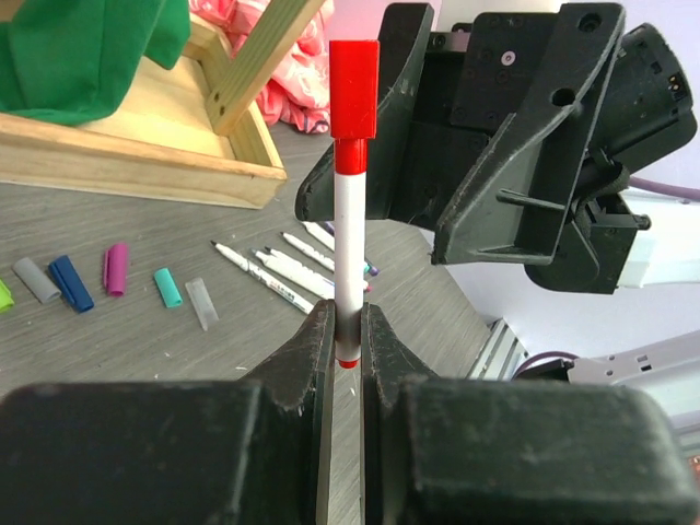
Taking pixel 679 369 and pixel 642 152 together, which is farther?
pixel 679 369

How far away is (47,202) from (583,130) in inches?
13.67

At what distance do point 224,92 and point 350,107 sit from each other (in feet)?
1.344

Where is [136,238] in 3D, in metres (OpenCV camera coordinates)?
(-0.175, -0.020, 0.348)

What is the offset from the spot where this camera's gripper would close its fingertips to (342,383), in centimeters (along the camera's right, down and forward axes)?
(-0.5, 10.0, 27.1)

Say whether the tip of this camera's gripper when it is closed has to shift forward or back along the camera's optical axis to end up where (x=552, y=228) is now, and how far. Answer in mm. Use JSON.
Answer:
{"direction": "forward", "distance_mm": 27}

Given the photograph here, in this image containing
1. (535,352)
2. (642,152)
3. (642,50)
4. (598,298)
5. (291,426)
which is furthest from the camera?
(535,352)

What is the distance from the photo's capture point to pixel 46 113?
292 mm

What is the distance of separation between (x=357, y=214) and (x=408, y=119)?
9.9 centimetres

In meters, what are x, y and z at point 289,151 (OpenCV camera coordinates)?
(-0.082, -0.150, 0.572)

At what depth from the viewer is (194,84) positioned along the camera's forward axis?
1.631 feet

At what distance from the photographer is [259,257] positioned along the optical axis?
427 millimetres

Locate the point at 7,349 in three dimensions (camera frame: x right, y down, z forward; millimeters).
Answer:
(-203, 51, 251)

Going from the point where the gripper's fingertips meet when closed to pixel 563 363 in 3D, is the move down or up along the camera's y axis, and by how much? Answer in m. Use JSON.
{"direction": "down", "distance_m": 0.084}

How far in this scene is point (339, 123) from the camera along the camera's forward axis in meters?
0.109

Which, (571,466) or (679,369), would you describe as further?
(679,369)

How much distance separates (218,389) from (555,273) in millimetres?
278

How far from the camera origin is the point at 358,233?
0.414 feet

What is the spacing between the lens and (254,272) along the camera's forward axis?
41.0cm

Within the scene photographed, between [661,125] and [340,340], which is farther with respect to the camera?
[661,125]

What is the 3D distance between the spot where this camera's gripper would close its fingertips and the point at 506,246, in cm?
7.6

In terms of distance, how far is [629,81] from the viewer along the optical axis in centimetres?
22.1

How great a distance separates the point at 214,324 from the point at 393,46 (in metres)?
0.258

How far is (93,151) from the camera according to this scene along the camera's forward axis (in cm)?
30.7

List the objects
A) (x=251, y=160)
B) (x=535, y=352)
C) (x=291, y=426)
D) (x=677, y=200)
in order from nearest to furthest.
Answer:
(x=291, y=426) < (x=677, y=200) < (x=251, y=160) < (x=535, y=352)

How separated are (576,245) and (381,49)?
0.546ft

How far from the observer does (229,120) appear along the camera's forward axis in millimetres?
466
